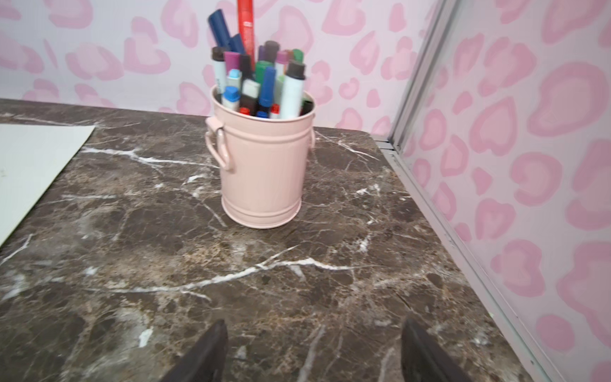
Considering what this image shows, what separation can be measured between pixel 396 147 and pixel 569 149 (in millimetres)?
287

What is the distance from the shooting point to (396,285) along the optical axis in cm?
22.7

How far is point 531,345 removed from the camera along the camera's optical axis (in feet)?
0.751

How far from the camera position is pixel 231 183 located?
227 millimetres

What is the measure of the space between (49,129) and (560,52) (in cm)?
62.0

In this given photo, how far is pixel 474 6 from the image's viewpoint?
350 mm

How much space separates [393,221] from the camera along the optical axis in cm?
29.6

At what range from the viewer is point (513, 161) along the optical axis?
29.1cm

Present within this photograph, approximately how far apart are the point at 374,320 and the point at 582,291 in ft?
0.702

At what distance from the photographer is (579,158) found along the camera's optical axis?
22.9 centimetres

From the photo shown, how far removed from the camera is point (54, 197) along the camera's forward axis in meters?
0.247

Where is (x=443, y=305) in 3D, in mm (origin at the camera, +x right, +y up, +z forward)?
(131, -102, 218)

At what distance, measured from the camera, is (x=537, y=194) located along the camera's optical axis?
0.263 m

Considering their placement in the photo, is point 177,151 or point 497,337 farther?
point 177,151

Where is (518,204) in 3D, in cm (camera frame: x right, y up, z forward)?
(26.3, -1.5, 28.2)

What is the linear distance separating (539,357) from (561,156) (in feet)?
0.634

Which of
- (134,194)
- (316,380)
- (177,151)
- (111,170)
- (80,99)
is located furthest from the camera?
(80,99)

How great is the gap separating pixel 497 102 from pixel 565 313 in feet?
0.800

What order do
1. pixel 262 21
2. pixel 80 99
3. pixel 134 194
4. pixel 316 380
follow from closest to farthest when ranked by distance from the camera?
pixel 316 380, pixel 134 194, pixel 262 21, pixel 80 99

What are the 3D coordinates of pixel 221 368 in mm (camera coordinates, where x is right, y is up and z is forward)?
(-31, -61, 87)

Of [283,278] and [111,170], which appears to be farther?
[111,170]

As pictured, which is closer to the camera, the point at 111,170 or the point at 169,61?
the point at 111,170
